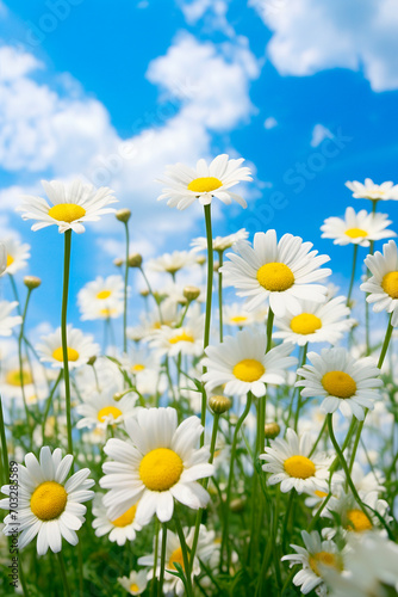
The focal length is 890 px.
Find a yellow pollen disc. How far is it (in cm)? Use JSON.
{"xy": [160, 469], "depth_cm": 35.2}
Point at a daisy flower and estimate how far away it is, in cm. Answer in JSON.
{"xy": [156, 466], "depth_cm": 35.3}
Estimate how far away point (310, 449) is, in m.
0.479
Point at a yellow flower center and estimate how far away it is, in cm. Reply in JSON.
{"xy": [49, 500], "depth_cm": 39.4}
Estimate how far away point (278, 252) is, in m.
0.427
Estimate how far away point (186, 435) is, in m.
0.355
